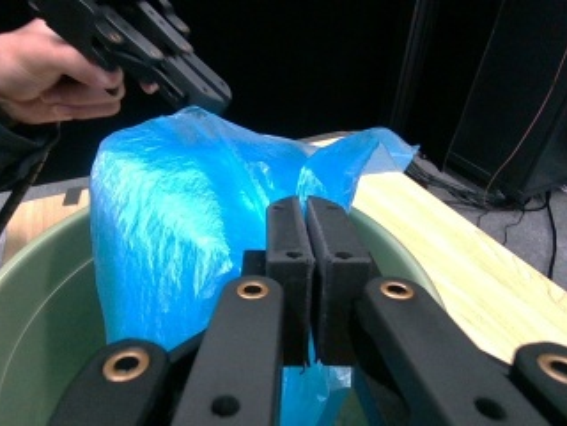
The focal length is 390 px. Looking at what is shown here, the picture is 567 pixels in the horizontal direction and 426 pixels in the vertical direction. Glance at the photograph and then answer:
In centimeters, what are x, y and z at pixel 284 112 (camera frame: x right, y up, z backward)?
(0.1, 37.7, -145.4)

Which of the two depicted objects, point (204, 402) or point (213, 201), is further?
point (213, 201)

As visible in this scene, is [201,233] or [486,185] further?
[486,185]

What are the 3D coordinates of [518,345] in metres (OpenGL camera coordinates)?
(0.237, -0.134, -0.400)

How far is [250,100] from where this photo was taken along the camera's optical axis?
1352 mm

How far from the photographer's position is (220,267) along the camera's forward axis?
104mm

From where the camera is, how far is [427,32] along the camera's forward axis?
141.1cm

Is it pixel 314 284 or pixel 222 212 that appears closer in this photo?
pixel 314 284

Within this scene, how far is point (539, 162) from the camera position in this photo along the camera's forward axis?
1.461m

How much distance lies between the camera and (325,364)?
0.081 metres

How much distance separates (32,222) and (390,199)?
51.6 cm

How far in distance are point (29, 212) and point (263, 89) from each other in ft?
3.219

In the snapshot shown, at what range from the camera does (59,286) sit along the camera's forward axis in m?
0.209

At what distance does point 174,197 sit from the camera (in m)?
0.125

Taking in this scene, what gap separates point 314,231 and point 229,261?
2.7cm

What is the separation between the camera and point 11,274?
178 millimetres

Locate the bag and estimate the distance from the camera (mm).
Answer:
[172,231], 116 mm

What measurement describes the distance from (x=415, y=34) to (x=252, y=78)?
608 millimetres

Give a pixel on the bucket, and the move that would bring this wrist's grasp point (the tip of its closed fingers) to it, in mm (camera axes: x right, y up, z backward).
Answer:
(13,327), offset (-133, -47, -64)
